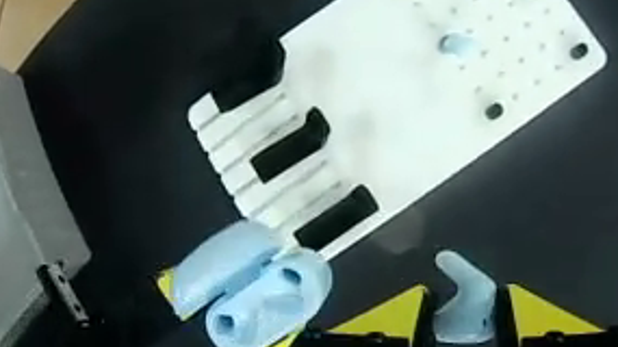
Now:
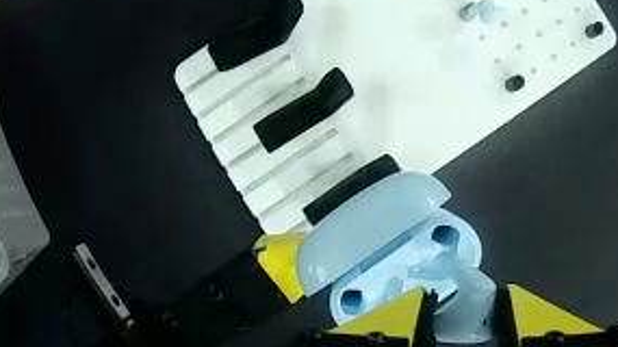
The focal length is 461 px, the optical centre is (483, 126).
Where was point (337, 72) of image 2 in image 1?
[316, 112]
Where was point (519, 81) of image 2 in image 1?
[498, 109]
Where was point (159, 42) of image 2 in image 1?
[175, 86]
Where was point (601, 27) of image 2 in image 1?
[586, 47]
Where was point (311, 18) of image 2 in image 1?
[300, 61]
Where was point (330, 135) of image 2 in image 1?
[322, 166]
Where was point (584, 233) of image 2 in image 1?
[576, 257]
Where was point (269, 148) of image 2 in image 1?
[264, 180]
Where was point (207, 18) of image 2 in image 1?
[214, 63]
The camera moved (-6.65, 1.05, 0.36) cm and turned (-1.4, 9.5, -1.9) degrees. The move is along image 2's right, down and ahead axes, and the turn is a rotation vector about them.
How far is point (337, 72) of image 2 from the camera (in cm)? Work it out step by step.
Same point in image 1: (316, 112)
Lens distortion: too large to triangulate
Depth by eye: about 25.4 cm
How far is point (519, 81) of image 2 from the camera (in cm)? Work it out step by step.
Same point in image 1: (498, 109)
Lens distortion: small
Without the rotation = (498, 109) rotated by (1.4, -9.5, 1.9) degrees = (422, 97)
Disparity in x = 422 - 519 = -97 px
Pixels from centre = 422 - 483 = -61 px
Depth = (focal length * move right - pixels from centre * move ahead) / disparity = (461 * (-6.65) - (-61) * 0.36) / (-97) = (-3065.65 - (-21.96)) / (-97) = -3043.69 / (-97) = 31.4 cm
